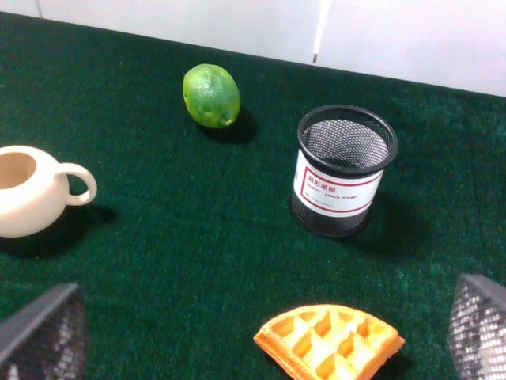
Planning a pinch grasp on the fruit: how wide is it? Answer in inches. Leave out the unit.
2.5
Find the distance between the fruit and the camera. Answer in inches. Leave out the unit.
20.8
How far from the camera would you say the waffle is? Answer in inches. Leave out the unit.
14.2
